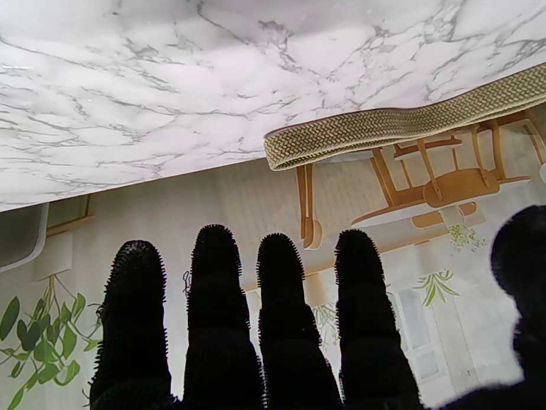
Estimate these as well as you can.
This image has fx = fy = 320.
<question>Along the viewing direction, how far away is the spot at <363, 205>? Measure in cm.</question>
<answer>approximately 54.3 centimetres</answer>
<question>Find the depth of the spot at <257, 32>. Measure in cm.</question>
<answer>approximately 16.2 centimetres</answer>
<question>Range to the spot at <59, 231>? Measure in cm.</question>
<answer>approximately 52.2 centimetres</answer>
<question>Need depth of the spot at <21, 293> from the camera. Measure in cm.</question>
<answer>approximately 49.8 centimetres</answer>
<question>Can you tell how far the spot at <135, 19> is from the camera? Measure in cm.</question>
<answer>approximately 13.6 centimetres</answer>
